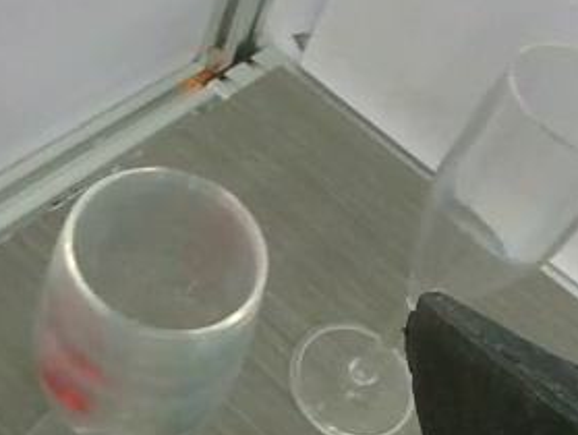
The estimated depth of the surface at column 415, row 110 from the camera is 54.9 centimeters.
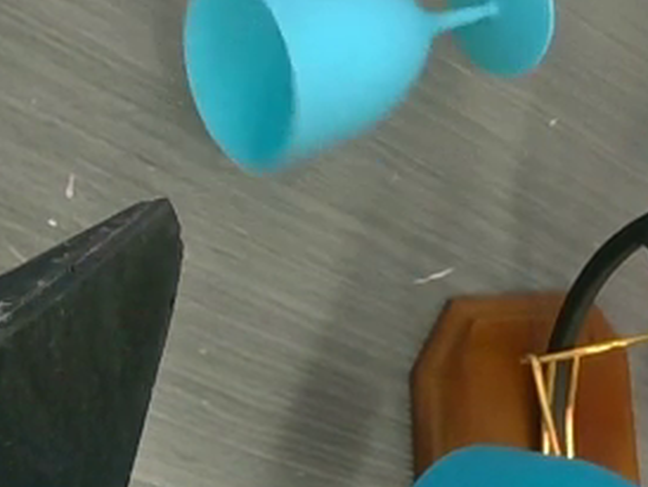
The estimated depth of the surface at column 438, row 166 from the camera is 49.8 centimeters.
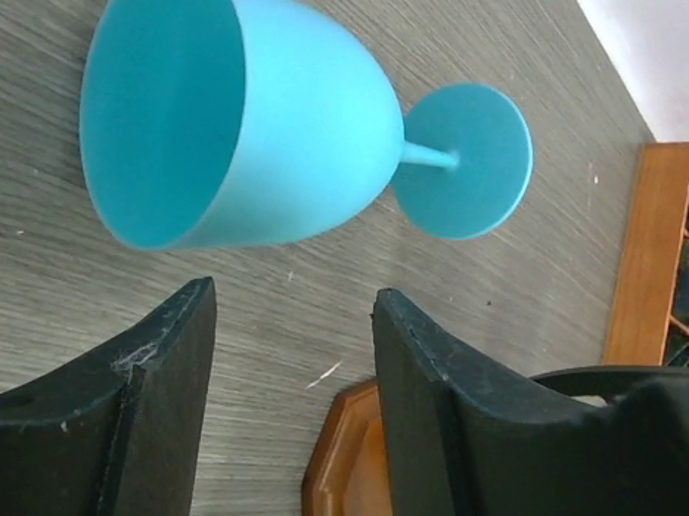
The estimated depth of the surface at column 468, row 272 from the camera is 37.3 centimeters.
